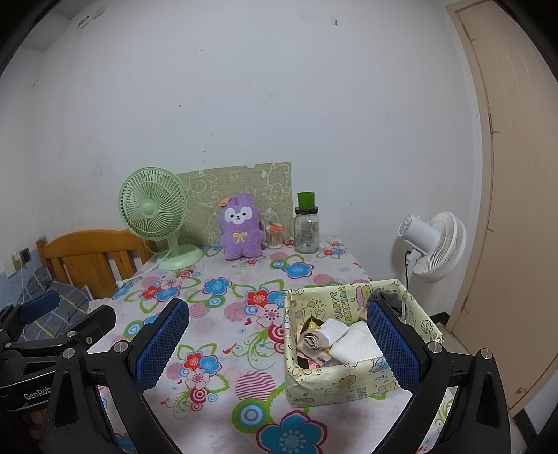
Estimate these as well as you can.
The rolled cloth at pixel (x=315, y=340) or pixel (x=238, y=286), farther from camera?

Pixel (x=238, y=286) sits farther back.

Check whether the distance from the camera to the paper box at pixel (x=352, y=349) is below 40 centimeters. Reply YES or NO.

YES.

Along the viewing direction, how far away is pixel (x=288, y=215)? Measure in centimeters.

Maybe 78.2 centimeters.

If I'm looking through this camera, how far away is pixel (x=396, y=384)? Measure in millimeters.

Looks like 203 millimeters.

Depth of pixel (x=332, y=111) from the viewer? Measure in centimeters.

Somewhere near 65.5 centimeters.

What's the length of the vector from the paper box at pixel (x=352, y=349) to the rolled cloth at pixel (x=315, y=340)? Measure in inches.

Roughly 2.2 inches.

